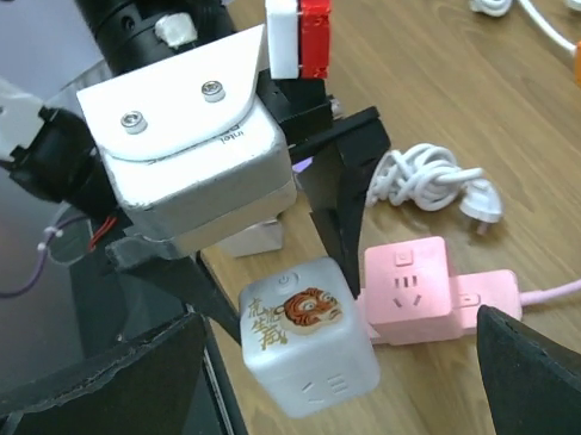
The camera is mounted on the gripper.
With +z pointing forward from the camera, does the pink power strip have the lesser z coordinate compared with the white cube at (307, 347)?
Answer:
no
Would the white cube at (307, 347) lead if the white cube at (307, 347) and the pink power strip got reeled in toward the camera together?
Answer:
yes
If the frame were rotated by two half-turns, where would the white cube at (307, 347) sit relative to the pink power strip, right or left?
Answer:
left
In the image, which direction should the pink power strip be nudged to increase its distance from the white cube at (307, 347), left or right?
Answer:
right
